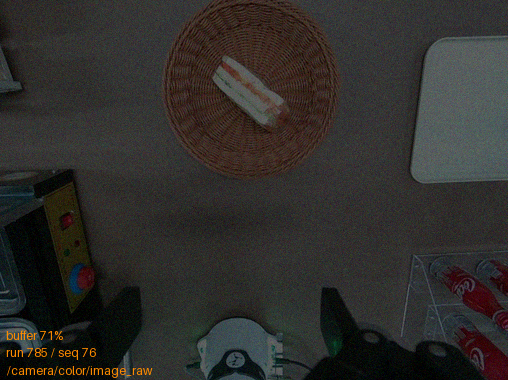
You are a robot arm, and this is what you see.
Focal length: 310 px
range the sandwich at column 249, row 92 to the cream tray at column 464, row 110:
421 mm
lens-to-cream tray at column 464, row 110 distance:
580 mm
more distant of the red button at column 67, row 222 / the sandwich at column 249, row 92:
The red button
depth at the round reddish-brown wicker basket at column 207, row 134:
569 mm
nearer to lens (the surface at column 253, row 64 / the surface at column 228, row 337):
The surface at column 253, row 64
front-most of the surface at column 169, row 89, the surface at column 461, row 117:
The surface at column 169, row 89
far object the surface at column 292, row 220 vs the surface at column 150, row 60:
The surface at column 292, row 220
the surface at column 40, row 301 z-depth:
528 mm
